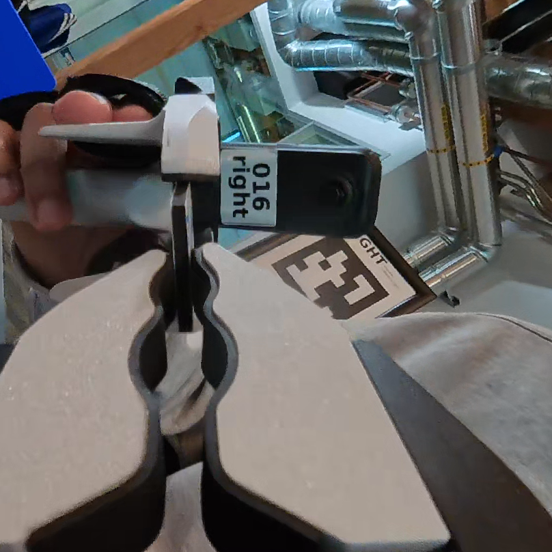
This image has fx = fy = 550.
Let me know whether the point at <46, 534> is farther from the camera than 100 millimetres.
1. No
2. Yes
1.
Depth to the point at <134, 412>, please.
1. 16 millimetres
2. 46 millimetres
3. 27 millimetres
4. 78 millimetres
4.
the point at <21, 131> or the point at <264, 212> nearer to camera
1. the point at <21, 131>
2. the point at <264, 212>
1.
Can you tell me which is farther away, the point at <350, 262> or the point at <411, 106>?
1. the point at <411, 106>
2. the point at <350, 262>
1.
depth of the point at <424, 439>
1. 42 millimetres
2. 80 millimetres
2.
